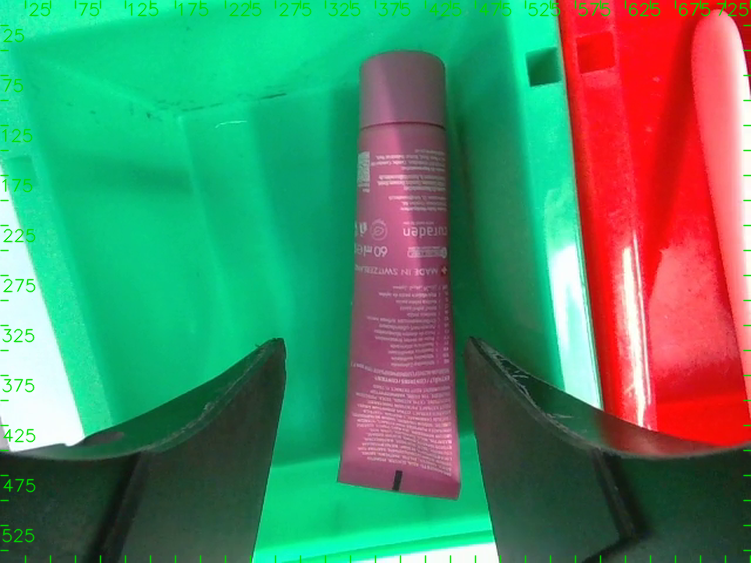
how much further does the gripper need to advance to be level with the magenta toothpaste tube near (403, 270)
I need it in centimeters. 1.3 cm.
